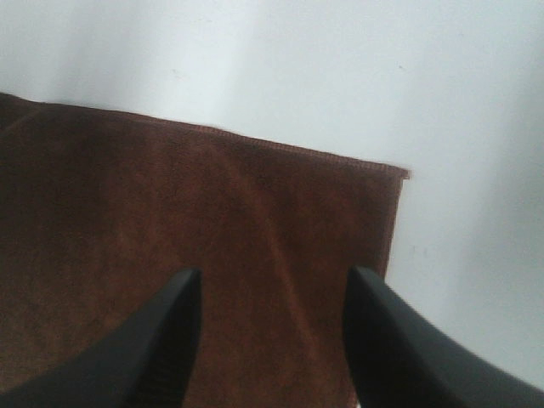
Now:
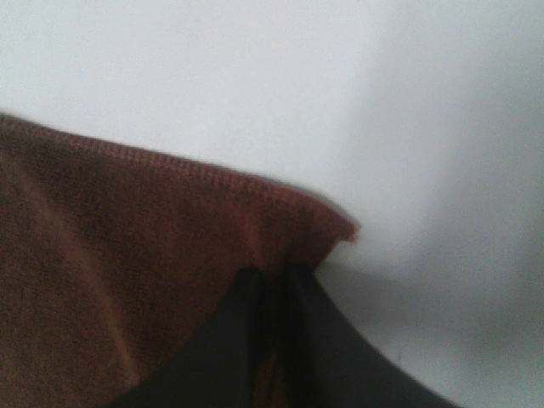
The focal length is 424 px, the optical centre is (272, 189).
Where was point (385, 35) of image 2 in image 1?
[410, 89]
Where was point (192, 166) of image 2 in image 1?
[317, 153]
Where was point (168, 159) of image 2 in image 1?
[304, 149]
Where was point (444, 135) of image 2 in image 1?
[439, 135]
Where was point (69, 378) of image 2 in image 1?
[243, 264]
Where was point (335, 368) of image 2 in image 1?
on the gripper
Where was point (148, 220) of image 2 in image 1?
[289, 179]
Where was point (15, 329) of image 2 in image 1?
[215, 237]
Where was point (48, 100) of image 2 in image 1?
[240, 121]
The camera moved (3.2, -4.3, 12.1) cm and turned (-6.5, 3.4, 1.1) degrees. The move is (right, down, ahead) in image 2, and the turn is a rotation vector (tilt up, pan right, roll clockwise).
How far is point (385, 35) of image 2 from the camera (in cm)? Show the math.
Same point in image 1: (410, 89)
Lens distortion: small
With the camera's turn undone = (410, 89) rotated by (6.5, -3.4, -1.1) degrees = (384, 36)
Shift in x = 384 − 385 = -1 px, too small to triangulate
Estimated depth ≈ 10.9 cm
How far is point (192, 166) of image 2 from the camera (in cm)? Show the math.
Same point in image 1: (317, 153)
Lens distortion: small
With the camera's turn undone = (317, 153) rotated by (6.5, -3.4, -1.1) degrees = (291, 104)
Shift in x = 291 − 192 = 99 px
Pixels from centre = 291 − 272 = 19 px
Depth = (focal length × move right − pixels from centre × move ahead) ÷ shift = (424 × 3.2 − 19 × 12.1) ÷ 99 = (1356.8 − 229.9) ÷ 99 = 1126.9 ÷ 99 = 11.4 cm
